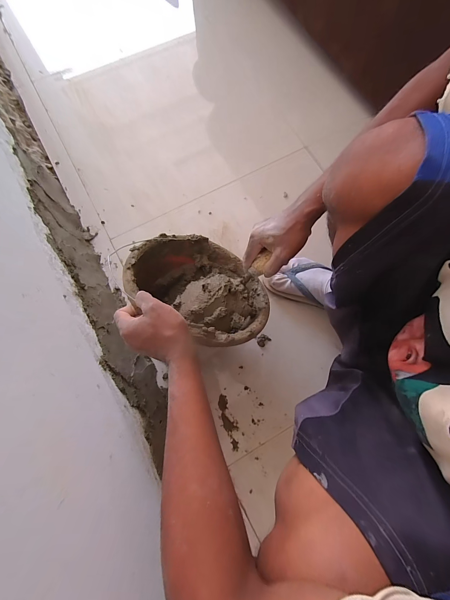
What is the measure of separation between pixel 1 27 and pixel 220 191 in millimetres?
953

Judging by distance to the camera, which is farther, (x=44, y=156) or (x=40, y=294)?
(x=44, y=156)

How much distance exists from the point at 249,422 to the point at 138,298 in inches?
15.17

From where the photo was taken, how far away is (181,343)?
0.331 metres

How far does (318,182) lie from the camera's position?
383 mm

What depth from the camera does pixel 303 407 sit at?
360mm

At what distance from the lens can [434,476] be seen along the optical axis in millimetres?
229

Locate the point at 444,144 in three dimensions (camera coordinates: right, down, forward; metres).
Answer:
(0.152, -0.107, 0.182)

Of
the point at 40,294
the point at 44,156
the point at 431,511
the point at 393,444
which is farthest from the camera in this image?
the point at 44,156

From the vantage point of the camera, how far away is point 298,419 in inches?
12.84

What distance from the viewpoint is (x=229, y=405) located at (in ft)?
1.908

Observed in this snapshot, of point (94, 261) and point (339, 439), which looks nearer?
point (339, 439)

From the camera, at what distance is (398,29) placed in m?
0.465

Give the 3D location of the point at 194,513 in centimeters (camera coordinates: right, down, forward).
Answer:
(-2.6, 17.6, 21.7)

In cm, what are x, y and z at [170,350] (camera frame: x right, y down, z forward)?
(-6.8, 6.3, 32.5)

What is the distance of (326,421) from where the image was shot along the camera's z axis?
1.034 ft

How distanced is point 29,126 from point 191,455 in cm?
99.5

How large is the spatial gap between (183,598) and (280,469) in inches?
16.82

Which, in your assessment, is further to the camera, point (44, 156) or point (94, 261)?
point (44, 156)

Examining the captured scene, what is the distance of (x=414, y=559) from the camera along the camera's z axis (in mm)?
177

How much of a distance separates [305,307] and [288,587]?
51.7 cm

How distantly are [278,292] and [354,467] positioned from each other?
42.9cm

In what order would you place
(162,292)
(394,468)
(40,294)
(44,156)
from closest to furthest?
(394,468) → (40,294) → (162,292) → (44,156)
